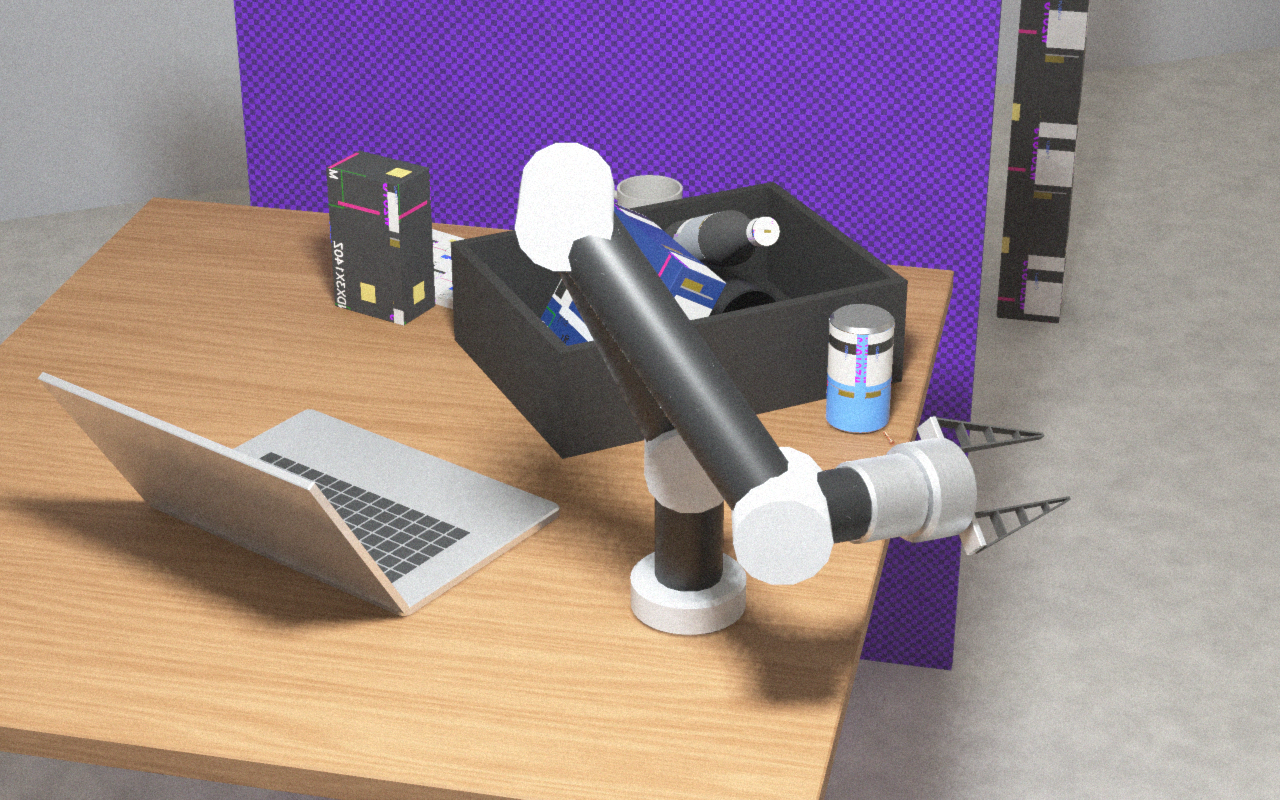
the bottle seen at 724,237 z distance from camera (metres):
2.5
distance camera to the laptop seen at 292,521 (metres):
2.1
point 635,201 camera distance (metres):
2.8
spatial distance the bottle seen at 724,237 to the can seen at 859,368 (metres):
0.2
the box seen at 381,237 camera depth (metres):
2.6
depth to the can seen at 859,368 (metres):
2.4
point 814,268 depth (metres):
2.7
